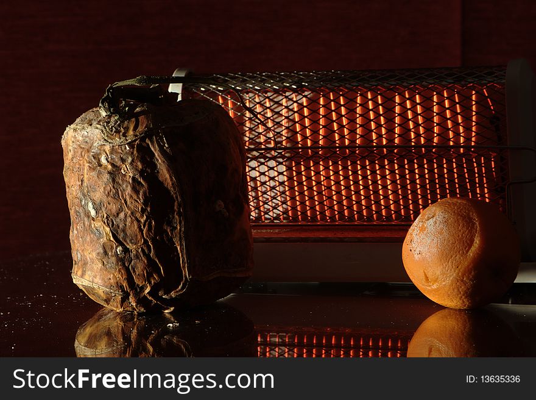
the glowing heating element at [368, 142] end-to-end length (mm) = 235
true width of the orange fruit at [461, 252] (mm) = 76
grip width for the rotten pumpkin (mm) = 115
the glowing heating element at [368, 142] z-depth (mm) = 749
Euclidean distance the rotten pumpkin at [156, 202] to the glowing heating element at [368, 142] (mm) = 184
